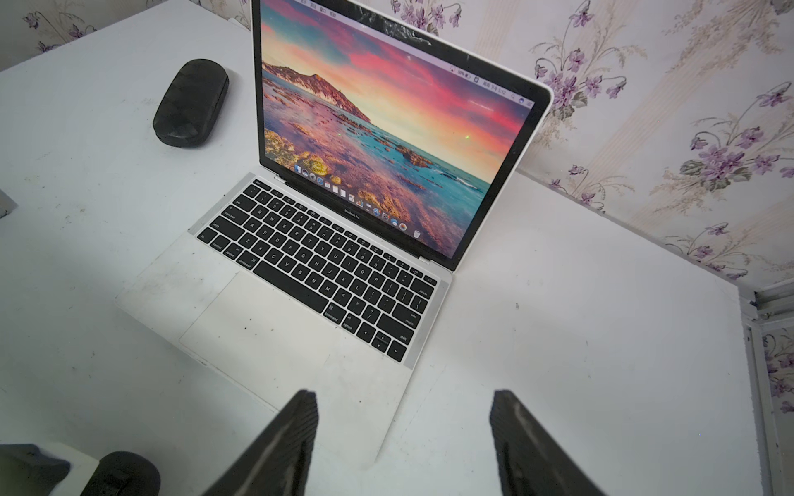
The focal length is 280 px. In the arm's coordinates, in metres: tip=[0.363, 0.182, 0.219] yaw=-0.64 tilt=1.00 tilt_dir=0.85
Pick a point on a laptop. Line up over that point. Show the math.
Laptop: pixel (299, 288)
Spot straight below the gripper: (372, 415)
Error right in the picture ~ -0.091 m
Error up in the picture ~ 0.117 m
Picture right, in the arm's axes = (cos(yaw), sin(yaw)) = (cos(-0.64), sin(-0.64)) = (0.802, -0.597)
Picture up, in the arm's axes = (-sin(yaw), cos(yaw)) = (0.597, 0.802)
Move = error right * picture right + error up * picture up = -0.091 * (0.802, -0.597) + 0.117 * (0.597, 0.802) = (-0.003, 0.148) m
New position = tip + move = (0.363, 0.182) + (-0.003, 0.148) = (0.360, 0.330) m
Distance to move = sqrt((-0.003)**2 + 0.148**2) = 0.148 m
Lined up to begin with (within 0.02 m)? 0.148 >= 0.02, so no
